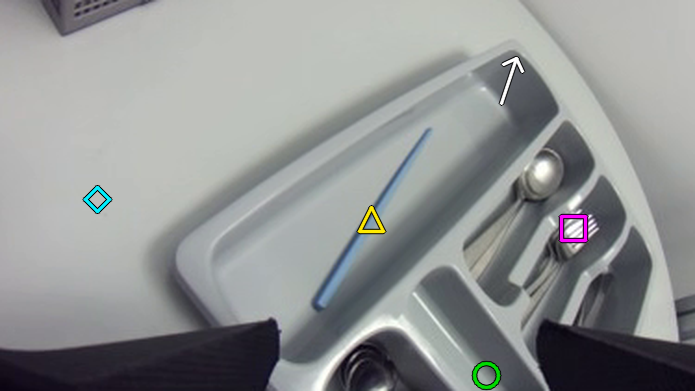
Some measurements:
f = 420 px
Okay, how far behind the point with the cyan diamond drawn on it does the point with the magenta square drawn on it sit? 16.7 centimeters
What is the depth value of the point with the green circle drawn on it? 25.3 centimeters
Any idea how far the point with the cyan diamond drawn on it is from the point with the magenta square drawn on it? 39.1 centimeters
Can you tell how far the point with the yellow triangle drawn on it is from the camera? 26.8 centimeters
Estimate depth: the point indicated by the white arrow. 36.6 centimeters
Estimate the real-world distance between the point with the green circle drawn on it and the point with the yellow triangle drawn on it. 13.0 centimeters
